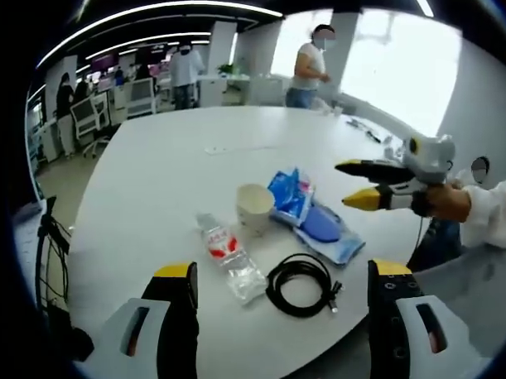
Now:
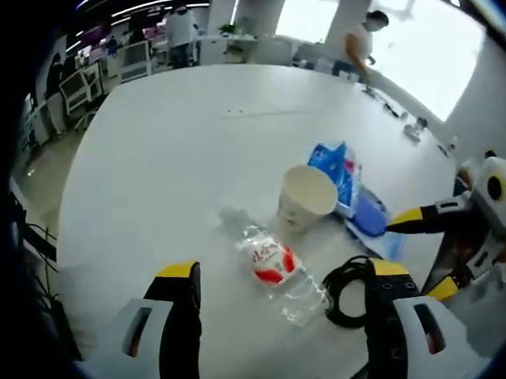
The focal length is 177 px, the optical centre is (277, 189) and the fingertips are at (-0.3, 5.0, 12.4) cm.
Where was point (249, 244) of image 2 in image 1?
[208, 233]
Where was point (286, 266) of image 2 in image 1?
[229, 248]
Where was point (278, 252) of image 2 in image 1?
[226, 238]
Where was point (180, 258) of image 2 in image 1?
[168, 256]
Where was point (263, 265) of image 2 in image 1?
[214, 245]
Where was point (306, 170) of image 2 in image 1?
[253, 186]
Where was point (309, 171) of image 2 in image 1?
[256, 187]
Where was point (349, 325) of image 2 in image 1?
[297, 314]
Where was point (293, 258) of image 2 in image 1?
[236, 244]
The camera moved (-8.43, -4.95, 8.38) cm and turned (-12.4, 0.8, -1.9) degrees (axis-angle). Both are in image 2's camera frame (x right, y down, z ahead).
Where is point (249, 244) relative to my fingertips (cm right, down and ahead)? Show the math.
Match in image 1: (208, 233)
Lens distortion: small
With the camera's turn undone = (208, 233) rotated by (12.4, -0.8, 1.9) degrees = (206, 192)
Shift in y = 192 − 244 = -52 px
Pixels from centre = 192 − 189 = 3 px
Depth = (focal length × move down − pixels from centre × move ahead) ÷ shift = (177 × (-4.95) − 3 × 8.38) ÷ (-52) = (-876.15 − 25.14) ÷ (-52) = -901.29 ÷ (-52) = 17.3 cm
Right of the camera ≈ -2.9 cm
Down from the camera ≈ 5.7 cm
Offset = (right, down, depth) − fingertips = (-2.9, 5.7, 17.3) − (-0.3, 5.0, 12.4) = (-2.6, 0.7, 4.9) cm
Between the fingers? no
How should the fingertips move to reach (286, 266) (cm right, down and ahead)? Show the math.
Match in image 1: (229, 248)
Lens distortion: small
With the camera's turn undone = (229, 248) rotated by (12.4, -0.8, 1.9) degrees = (227, 206)
Shift in y = 206 − 266 = -60 px
Pixels from centre = 206 − 189 = 17 px
Depth = (focal length × move down − pixels from centre × move ahead) ÷ shift = (177 × (-4.95) − 17 × 8.38) ÷ (-60) = (-876.15 − 142.46) ÷ (-60) = -1018.61 ÷ (-60) = 17.0 cm
Right of the camera ≈ 1.0 cm
Down from the camera ≈ 8.0 cm
Offset = (right, down, depth) − fingertips = (1.0, 8.0, 17.0) − (-0.3, 5.0, 12.4) = (1.3, 3.0, 4.6) cm
Between the fingers? no
